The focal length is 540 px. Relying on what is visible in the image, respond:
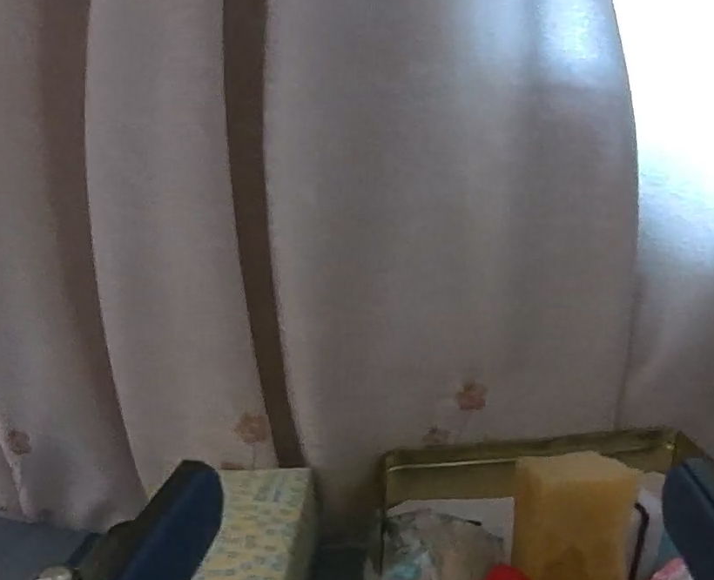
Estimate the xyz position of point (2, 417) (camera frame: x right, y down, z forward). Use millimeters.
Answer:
(-235, 77, 285)

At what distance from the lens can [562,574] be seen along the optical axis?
180 mm

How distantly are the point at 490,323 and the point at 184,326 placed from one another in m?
0.167

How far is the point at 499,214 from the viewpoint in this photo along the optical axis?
265 millimetres

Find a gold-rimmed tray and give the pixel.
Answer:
[526,448]

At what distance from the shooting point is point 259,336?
290mm

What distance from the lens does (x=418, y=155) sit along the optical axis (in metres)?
0.261

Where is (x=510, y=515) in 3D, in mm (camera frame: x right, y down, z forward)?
(92, 139, 298)

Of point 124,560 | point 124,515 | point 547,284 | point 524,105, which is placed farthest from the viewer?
point 124,515

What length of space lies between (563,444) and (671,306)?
0.111 m

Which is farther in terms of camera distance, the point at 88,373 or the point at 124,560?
the point at 88,373

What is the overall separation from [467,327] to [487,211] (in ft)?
0.211

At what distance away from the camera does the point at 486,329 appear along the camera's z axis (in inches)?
11.23

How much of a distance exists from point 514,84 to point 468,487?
241mm

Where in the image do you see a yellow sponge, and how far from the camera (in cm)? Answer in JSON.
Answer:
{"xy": [574, 529], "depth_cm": 18.3}

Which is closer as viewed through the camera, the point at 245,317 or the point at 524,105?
the point at 524,105

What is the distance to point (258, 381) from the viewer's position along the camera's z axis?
0.962ft

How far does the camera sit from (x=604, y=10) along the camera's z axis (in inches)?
9.16

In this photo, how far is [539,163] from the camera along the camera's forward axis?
255 millimetres
